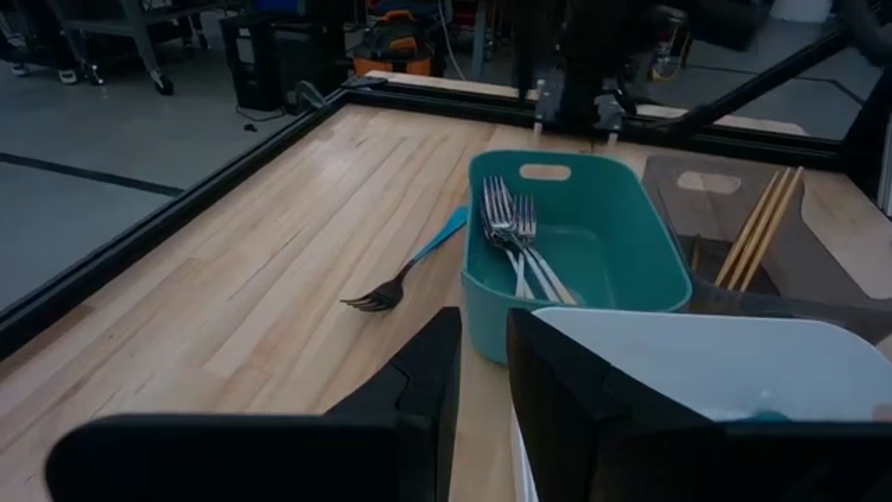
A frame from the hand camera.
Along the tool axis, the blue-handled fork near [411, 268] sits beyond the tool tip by 28.3 cm.
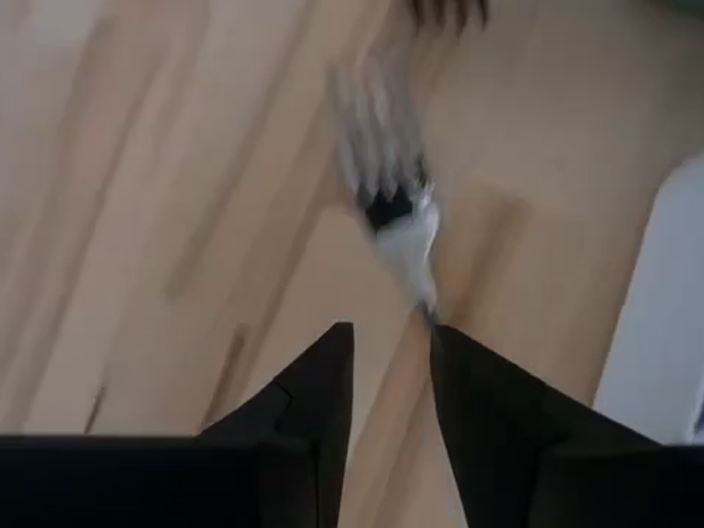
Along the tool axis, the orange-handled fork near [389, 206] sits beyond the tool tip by 6.1 cm.
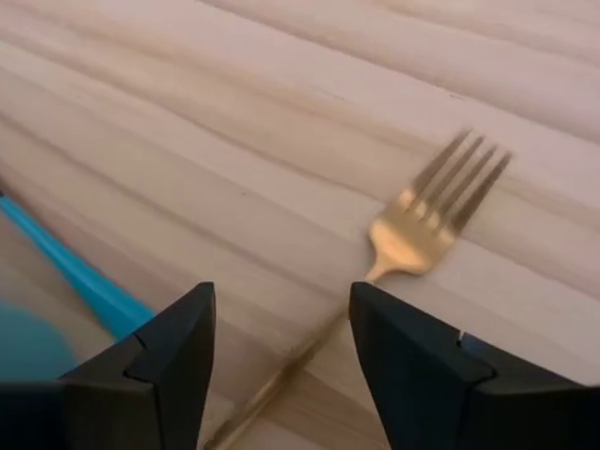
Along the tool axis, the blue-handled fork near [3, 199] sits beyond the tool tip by 7.3 cm.
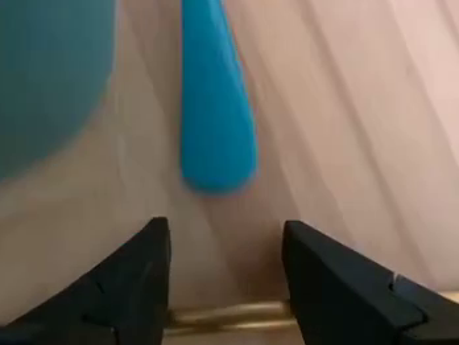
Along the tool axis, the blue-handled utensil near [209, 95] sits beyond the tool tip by 1.2 cm.
